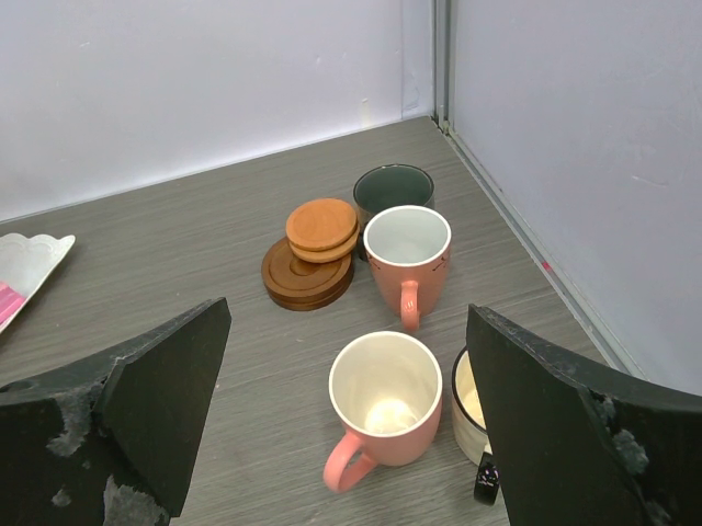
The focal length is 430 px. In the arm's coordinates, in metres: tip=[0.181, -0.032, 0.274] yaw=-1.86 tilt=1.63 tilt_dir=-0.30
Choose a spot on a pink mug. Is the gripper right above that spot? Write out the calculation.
Pink mug: pixel (386, 375)
Where the gripper would land: (405, 510)
Offset right in the picture ≈ -0.003 m
Offset up in the picture ≈ 0.089 m
Picture right, in the arm's axes = (cos(yaw), sin(yaw)) = (cos(-1.86), sin(-1.86)) = (-0.285, -0.958)
Picture up, in the arm's axes = (-sin(yaw), cos(yaw)) = (0.958, -0.285)
Move = offset right × picture right + offset up × picture up = -0.003 × (-0.285, -0.958) + 0.089 × (0.958, -0.285) = (0.086, -0.022) m
Target = tip + move = (0.181, -0.032) + (0.086, -0.022) = (0.267, -0.054) m
Distance to move = √(0.086² + (-0.022)²) = 0.089 m
Lined up (within 0.02 m)? 0.089 ≥ 0.02, so no
